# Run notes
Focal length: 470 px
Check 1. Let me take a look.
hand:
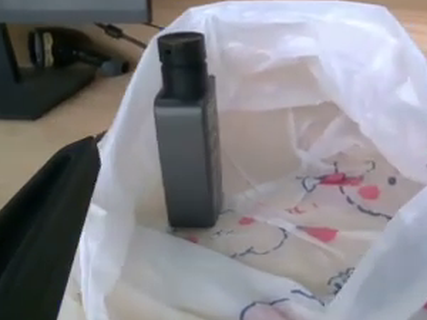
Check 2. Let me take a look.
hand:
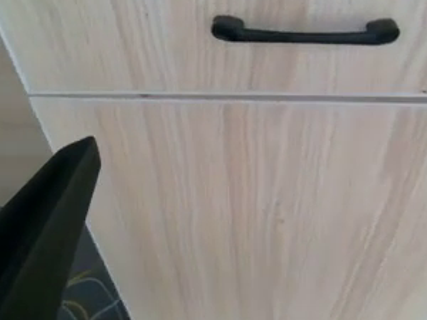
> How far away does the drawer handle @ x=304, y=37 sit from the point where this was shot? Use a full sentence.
Seen from the camera, the drawer handle @ x=304, y=37 lies at a depth of 337 millimetres.
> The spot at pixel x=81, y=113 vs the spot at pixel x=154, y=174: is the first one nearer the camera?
yes
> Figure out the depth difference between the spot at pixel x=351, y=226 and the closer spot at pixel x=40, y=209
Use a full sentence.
Taking the spot at pixel x=40, y=209 as the reference, the spot at pixel x=351, y=226 is farther away by 467 millimetres.
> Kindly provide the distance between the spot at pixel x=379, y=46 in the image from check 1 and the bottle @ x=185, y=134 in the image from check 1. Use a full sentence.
The bottle @ x=185, y=134 in the image from check 1 lies at a distance from the spot at pixel x=379, y=46 in the image from check 1 of about 171 millimetres.
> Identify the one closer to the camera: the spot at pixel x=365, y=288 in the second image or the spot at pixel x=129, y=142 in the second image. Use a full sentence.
Of the spot at pixel x=365, y=288 in the second image and the spot at pixel x=129, y=142 in the second image, the shallower in depth is the spot at pixel x=129, y=142 in the second image.
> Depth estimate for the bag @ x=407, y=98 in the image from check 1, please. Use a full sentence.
The bag @ x=407, y=98 in the image from check 1 lies at roughly 357 millimetres from the camera.
